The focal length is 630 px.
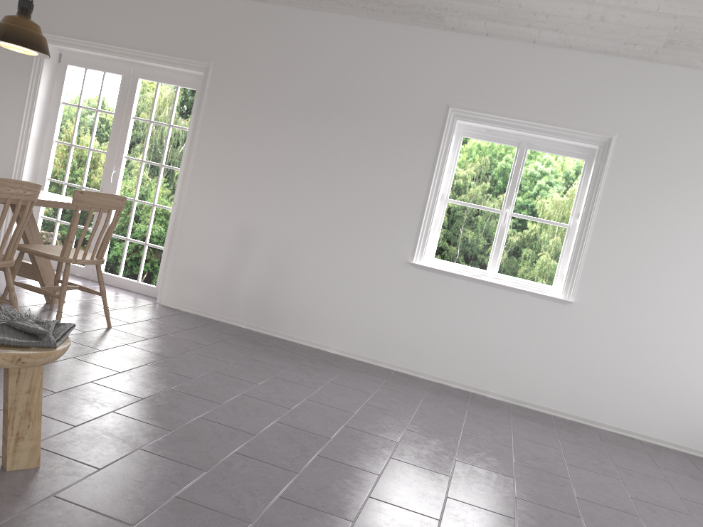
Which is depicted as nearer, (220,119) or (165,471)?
(165,471)

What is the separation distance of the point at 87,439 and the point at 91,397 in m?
0.48

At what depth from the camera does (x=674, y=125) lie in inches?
175

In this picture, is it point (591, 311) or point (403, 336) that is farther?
point (403, 336)

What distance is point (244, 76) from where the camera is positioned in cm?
521

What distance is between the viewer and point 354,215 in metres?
5.01

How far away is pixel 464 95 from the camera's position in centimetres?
479

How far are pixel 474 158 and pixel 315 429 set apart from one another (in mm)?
2690

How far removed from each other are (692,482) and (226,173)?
4.01 metres

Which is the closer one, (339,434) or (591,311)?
(339,434)

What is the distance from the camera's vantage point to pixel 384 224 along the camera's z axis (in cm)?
496

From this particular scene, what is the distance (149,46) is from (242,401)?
3.48 m

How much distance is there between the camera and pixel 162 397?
318 centimetres

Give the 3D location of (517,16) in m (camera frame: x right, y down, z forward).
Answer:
(1.19, -1.77, 4.52)

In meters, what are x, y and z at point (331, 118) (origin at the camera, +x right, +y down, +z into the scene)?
(-0.16, -1.16, 5.04)

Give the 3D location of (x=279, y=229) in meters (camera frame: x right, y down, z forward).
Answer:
(-0.58, -0.28, 5.16)

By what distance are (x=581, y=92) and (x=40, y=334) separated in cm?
397

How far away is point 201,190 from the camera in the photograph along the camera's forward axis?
17.5 feet

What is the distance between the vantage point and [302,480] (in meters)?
2.59

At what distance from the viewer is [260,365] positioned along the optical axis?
13.8ft

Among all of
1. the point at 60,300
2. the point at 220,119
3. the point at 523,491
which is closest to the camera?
the point at 523,491

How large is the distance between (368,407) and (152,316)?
6.64ft

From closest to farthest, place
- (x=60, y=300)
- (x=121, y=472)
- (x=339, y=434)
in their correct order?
(x=121, y=472) → (x=339, y=434) → (x=60, y=300)
